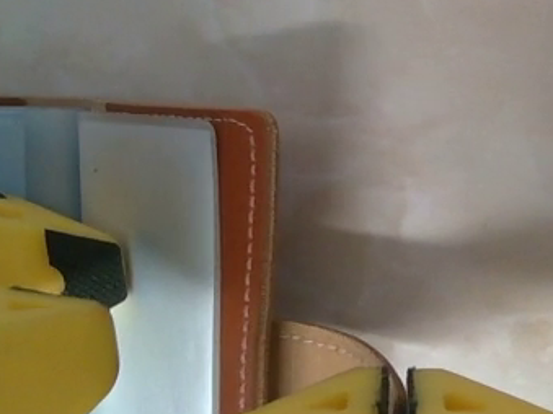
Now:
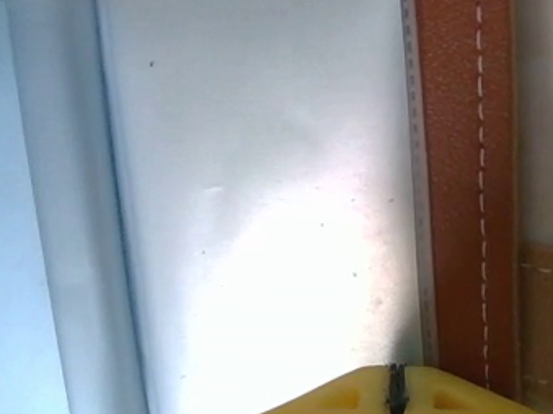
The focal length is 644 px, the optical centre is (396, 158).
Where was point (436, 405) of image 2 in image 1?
on the gripper
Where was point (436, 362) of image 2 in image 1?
moved
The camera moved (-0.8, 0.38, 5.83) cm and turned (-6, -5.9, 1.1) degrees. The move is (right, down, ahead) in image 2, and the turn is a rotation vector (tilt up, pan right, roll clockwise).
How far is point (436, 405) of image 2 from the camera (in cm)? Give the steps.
Same point in image 1: it moves with the camera, so can't triangulate
Depth ≈ 7.9 cm
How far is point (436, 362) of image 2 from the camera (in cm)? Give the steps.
Same point in image 1: it moved, so can't triangulate
Depth ≈ 9.0 cm
